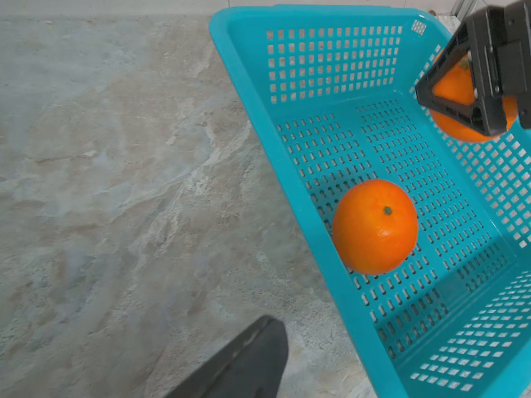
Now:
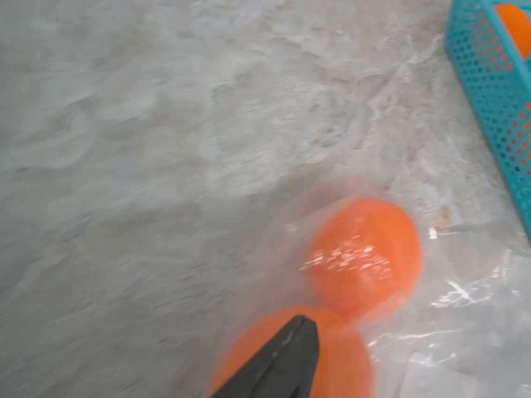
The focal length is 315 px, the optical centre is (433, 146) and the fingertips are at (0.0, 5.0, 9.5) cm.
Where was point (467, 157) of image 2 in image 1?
[288, 273]
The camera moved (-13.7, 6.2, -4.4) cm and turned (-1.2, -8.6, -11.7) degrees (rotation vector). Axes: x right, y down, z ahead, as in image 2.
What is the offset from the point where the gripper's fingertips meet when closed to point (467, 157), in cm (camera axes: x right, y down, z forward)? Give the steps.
In image 1: (288, 273)
Lens distortion: small
Corrected for the turn = (288, 273) rotated by (1.2, 8.6, 11.7) degrees = (322, 233)
Shift in x = 322 - 467 = -145 px
Pixels from centre = 322 - 433 = -111 px
Depth = (focal length * move right - pixels from centre * move ahead) / shift = (315 * (-13.7) - (-111) * (-4.4)) / (-145) = (-4315.5 - 488.4) / (-145) = -4803.9 / (-145) = 33.1 cm
Right of the camera = (x - centre x) * depth / focal length = (467 - 433) * 33.1 / 315 = 3.6 cm
Down from the camera = (y - centre y) * depth / focal length = (157 - 146) * 33.1 / 315 = 1.2 cm
Offset = (right, down, depth) - fingertips = (3.6, 1.2, 33.1) - (0.0, 5.0, 9.5) = (3.6, -3.8, 23.6) cm
Between the fingers? no
